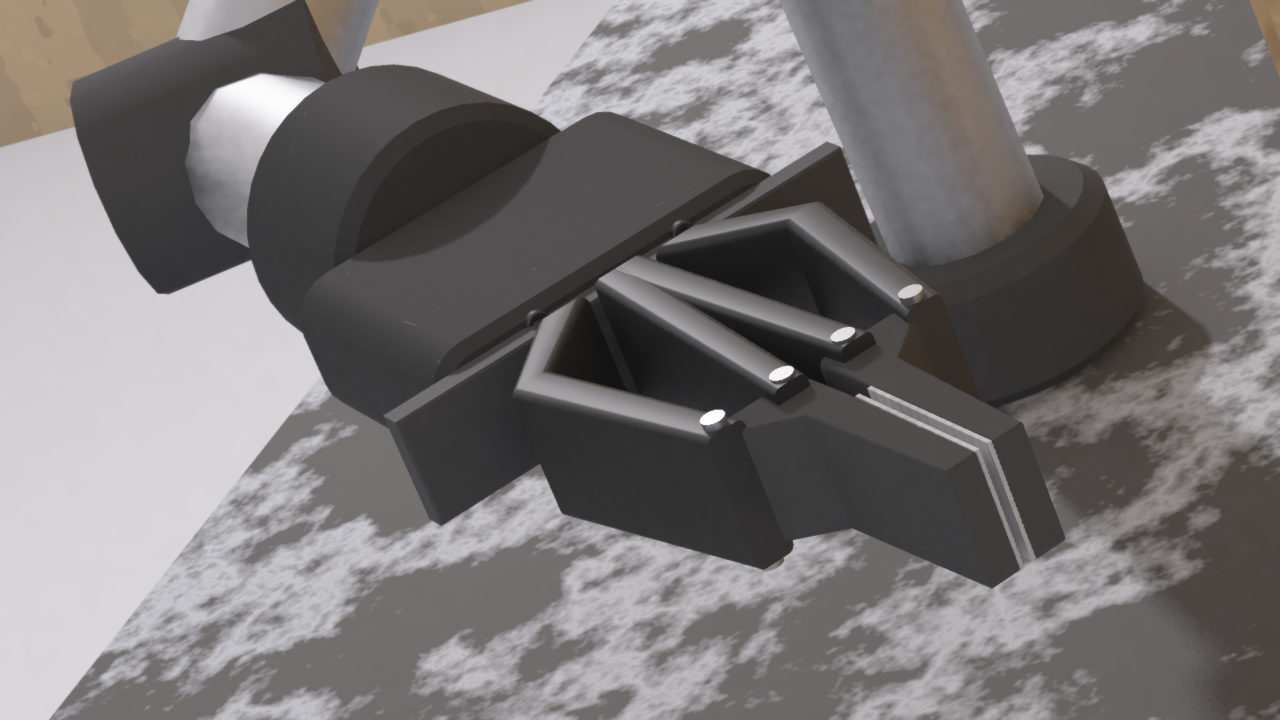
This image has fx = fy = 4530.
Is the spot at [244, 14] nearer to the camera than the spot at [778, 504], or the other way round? Closer: the spot at [778, 504]
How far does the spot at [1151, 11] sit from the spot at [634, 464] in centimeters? Close to 47.8 cm.
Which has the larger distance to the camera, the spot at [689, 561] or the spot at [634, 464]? The more distant is the spot at [689, 561].
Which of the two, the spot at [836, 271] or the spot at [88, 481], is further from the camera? The spot at [88, 481] is more distant.
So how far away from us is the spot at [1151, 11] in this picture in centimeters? The camera is 124.1 cm from the spot at [1151, 11].
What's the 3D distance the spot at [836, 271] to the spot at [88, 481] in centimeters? approx 246.4 cm
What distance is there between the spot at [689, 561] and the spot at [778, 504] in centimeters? Looks like 28.8 cm.
